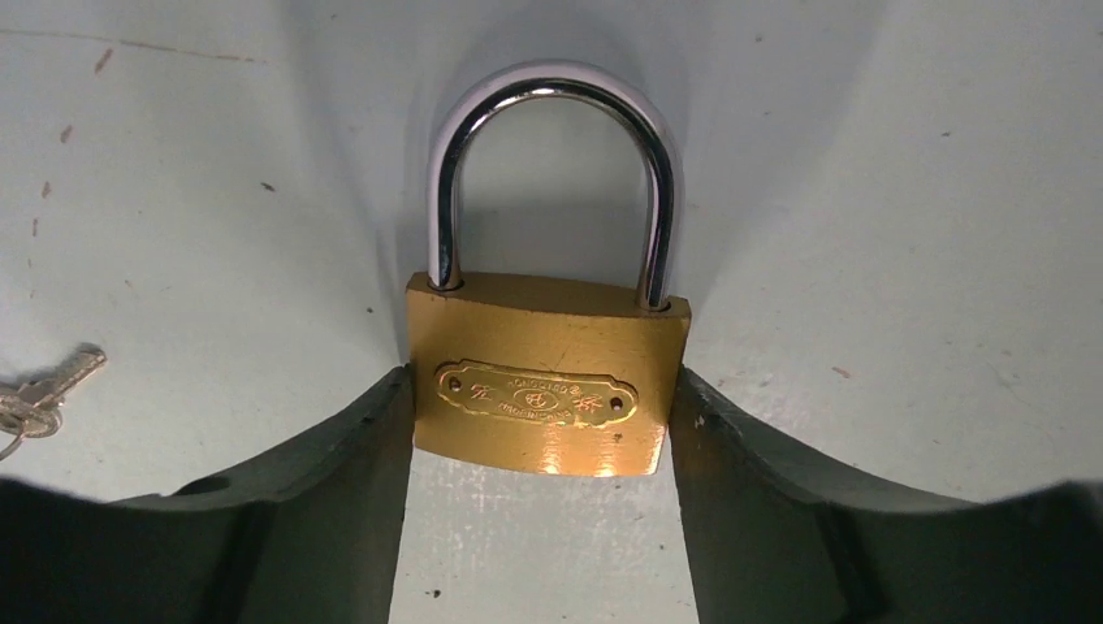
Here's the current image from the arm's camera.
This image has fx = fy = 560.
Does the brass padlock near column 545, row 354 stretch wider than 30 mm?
Yes.
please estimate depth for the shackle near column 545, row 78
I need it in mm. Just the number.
108
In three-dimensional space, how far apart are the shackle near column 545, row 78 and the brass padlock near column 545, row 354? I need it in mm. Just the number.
58
